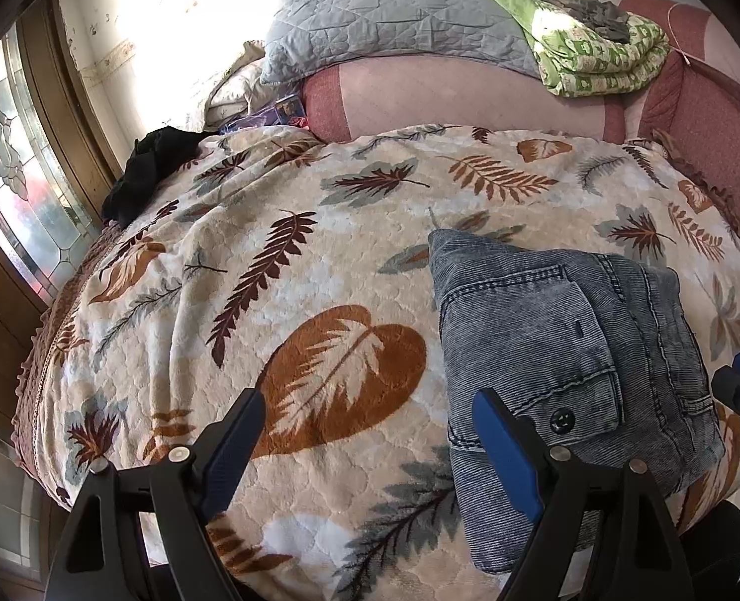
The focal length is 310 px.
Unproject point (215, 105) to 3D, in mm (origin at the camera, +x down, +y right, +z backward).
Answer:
(-463, -360, -541)

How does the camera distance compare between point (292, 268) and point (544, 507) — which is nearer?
point (544, 507)

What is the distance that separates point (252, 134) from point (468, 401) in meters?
0.677

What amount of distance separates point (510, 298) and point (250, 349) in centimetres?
20.9

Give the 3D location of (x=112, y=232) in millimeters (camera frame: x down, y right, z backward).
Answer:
(-163, -592, -502)

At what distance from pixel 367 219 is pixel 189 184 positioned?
457mm

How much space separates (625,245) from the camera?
27.0cm

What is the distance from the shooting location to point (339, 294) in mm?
280

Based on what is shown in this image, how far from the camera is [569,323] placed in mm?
153

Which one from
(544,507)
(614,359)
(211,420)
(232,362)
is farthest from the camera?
(232,362)

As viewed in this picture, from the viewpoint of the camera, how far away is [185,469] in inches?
2.39

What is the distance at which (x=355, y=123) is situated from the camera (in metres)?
0.579

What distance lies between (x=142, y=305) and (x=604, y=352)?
17.74 inches

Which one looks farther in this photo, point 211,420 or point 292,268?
point 292,268

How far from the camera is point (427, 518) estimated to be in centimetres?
14.7

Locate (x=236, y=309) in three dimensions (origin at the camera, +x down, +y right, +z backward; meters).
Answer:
(0.009, -0.132, -0.283)

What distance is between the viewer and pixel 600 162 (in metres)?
0.409

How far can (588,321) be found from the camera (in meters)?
0.147

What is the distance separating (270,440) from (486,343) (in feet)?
0.516

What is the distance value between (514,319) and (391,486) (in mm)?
127

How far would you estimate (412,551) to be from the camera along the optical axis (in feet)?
0.449

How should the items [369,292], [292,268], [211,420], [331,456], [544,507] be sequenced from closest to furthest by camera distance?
[544,507]
[331,456]
[211,420]
[369,292]
[292,268]
